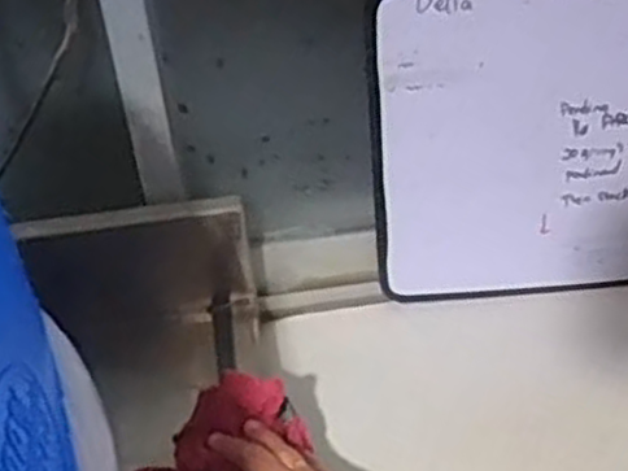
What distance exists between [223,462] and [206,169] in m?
0.261

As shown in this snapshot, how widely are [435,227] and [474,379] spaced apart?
140 mm

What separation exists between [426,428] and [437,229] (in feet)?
0.621

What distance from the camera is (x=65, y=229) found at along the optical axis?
0.778m

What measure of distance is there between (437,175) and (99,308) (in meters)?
0.325

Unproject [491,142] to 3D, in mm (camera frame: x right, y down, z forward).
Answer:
(148, -78, 803)

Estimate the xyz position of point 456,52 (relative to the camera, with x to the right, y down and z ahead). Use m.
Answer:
(0.111, -0.142, 0.755)

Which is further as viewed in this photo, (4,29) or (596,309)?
(596,309)

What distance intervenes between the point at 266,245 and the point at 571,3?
1.073 feet

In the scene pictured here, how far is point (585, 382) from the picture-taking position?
805 mm

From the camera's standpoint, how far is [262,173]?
821mm

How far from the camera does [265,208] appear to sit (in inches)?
33.21

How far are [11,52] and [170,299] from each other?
24.9cm

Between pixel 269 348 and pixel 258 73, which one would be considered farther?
pixel 269 348

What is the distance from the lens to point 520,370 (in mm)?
813

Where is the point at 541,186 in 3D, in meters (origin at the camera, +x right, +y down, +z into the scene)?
(0.196, -0.042, 0.824)

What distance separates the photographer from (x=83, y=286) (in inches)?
34.54

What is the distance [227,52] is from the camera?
29.83 inches

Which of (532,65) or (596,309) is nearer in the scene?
(532,65)

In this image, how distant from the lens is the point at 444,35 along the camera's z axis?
749mm

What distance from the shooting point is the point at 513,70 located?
0.763 m
